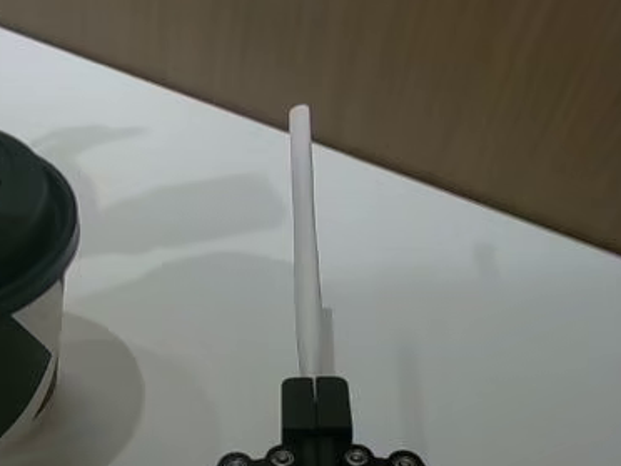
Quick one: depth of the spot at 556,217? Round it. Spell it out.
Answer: Forty-three centimetres.
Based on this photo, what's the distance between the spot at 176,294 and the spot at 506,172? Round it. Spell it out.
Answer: Twenty-four centimetres.
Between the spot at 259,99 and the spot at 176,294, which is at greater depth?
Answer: The spot at 259,99.
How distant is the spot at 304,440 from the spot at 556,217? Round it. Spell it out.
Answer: Thirty-three centimetres.
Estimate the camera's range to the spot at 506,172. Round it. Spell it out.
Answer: Forty-two centimetres.
